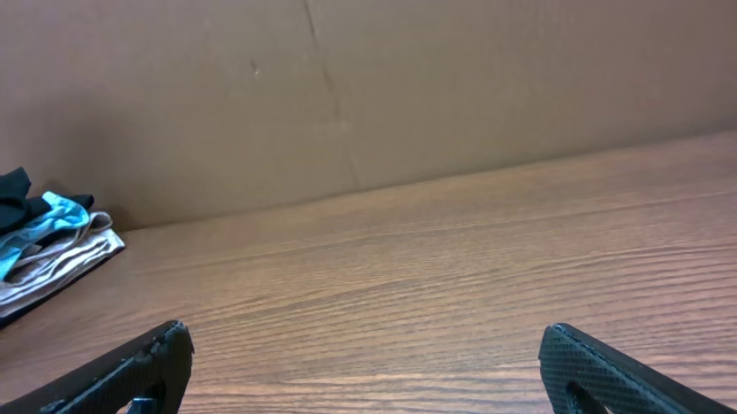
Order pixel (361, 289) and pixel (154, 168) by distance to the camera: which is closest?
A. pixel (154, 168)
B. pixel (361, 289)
B.
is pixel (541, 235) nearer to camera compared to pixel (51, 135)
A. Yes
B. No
A.
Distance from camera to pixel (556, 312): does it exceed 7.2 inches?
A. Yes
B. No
A.
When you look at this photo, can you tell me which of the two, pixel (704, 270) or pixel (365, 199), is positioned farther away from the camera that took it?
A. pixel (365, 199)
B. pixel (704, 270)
A.
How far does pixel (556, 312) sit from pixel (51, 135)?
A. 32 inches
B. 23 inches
A.
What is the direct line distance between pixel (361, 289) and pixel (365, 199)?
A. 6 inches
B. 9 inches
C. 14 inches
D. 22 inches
B.
